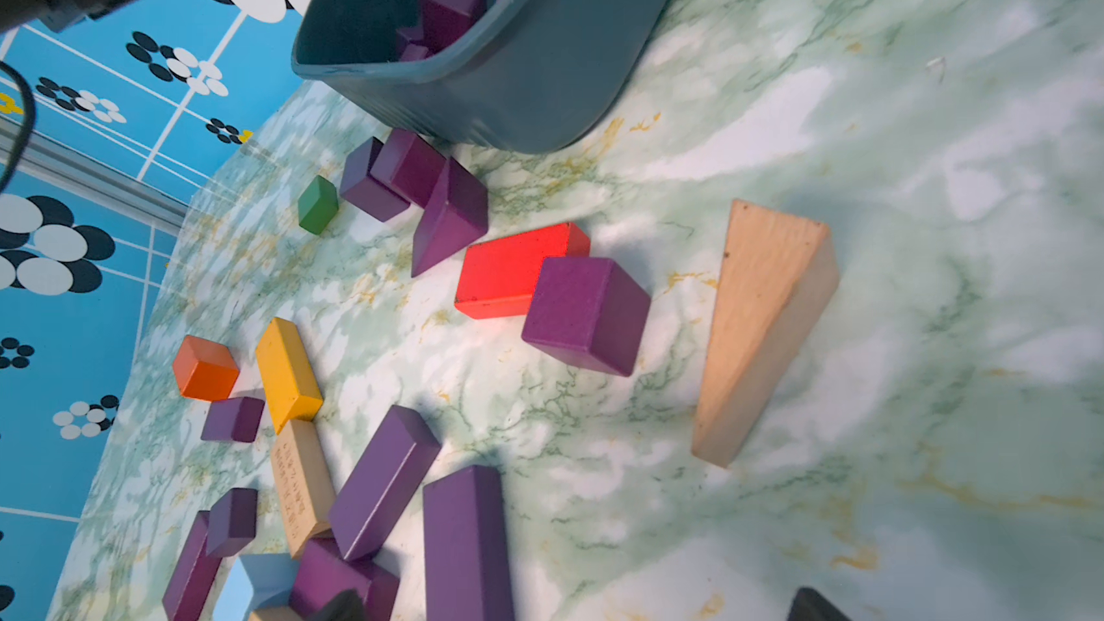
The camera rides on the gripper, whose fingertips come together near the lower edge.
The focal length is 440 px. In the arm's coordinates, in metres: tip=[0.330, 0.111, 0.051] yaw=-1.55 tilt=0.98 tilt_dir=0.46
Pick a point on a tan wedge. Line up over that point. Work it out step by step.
Tan wedge: pixel (759, 323)
Where the gripper would land: (644, 600)
Offset right in the image ≈ 0.046 m
Offset up in the image ≈ 0.060 m
Image right, in the arm's axes = (cos(yaw), sin(yaw)) = (cos(-1.55), sin(-1.55)) = (0.021, -1.000)
Image up, in the arm's axes = (-sin(yaw), cos(yaw)) = (1.000, 0.021)
Move = offset right × image right + offset up × image up = 0.046 × (0.021, -1.000) + 0.060 × (1.000, 0.021) = (0.061, -0.045) m
New position = tip + move = (0.330, 0.111) + (0.061, -0.045) = (0.391, 0.066) m
Length of the move = √(0.061² + (-0.045)²) = 0.076 m
Lined up before moving (within 0.02 m)? 0.076 ≥ 0.02, so no
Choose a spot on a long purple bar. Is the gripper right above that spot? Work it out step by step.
Long purple bar: pixel (466, 565)
Where the gripper would land: (644, 600)
Offset right in the image ≈ -0.059 m
Offset up in the image ≈ 0.008 m
Image right, in the arm's axes = (cos(yaw), sin(yaw)) = (cos(-1.55), sin(-1.55)) = (0.021, -1.000)
Image up, in the arm's axes = (-sin(yaw), cos(yaw)) = (1.000, 0.021)
Move = offset right × image right + offset up × image up = -0.059 × (0.021, -1.000) + 0.008 × (1.000, 0.021) = (0.007, 0.059) m
New position = tip + move = (0.330, 0.111) + (0.007, 0.059) = (0.337, 0.170) m
Length of the move = √(0.007² + 0.059²) = 0.059 m
Lined up (within 0.02 m)? 0.059 ≥ 0.02, so no
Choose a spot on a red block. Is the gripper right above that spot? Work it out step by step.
Red block: pixel (518, 268)
Where the gripper would land: (644, 600)
Offset right in the image ≈ -0.040 m
Offset up in the image ≈ 0.113 m
Image right, in the arm's axes = (cos(yaw), sin(yaw)) = (cos(-1.55), sin(-1.55)) = (0.021, -1.000)
Image up, in the arm's axes = (-sin(yaw), cos(yaw)) = (1.000, 0.021)
Move = offset right × image right + offset up × image up = -0.040 × (0.021, -1.000) + 0.113 × (1.000, 0.021) = (0.112, 0.042) m
New position = tip + move = (0.330, 0.111) + (0.112, 0.042) = (0.442, 0.153) m
Length of the move = √(0.112² + 0.042²) = 0.120 m
Lined up (within 0.02 m)? 0.120 ≥ 0.02, so no
